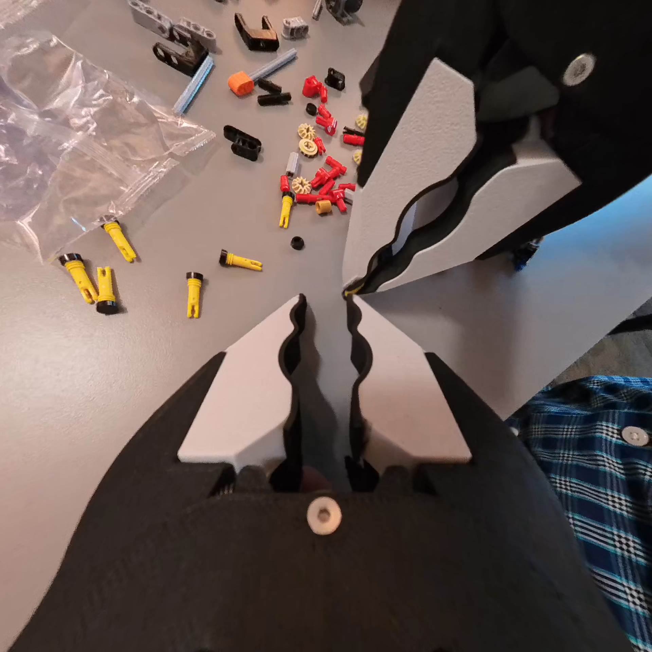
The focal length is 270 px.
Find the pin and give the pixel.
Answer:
(352,292)

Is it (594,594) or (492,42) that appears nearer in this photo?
(594,594)

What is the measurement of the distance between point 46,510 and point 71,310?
78mm

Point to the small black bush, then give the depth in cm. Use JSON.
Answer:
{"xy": [297, 242], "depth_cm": 16.7}

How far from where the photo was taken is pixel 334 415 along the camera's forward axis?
0.482 feet

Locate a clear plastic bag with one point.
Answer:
(70,123)

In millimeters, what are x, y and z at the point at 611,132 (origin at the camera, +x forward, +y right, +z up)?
(77, 81, 55)

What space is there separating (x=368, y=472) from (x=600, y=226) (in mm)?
366

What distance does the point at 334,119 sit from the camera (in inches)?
7.69

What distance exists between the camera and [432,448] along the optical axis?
0.211 ft

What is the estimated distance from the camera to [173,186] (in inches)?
5.93

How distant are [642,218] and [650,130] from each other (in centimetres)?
40.6

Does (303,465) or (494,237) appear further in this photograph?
(303,465)

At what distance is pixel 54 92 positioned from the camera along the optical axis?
0.140 m

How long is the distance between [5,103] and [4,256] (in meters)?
0.079

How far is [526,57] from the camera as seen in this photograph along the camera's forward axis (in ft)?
0.227

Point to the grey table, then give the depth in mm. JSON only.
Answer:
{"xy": [106, 388], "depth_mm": 117}

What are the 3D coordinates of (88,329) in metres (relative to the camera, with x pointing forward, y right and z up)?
(0.121, -0.105, -0.002)

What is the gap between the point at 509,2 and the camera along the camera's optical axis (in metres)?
0.062

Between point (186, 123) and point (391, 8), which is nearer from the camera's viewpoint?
point (186, 123)

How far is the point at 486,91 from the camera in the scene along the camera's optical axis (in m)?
0.089
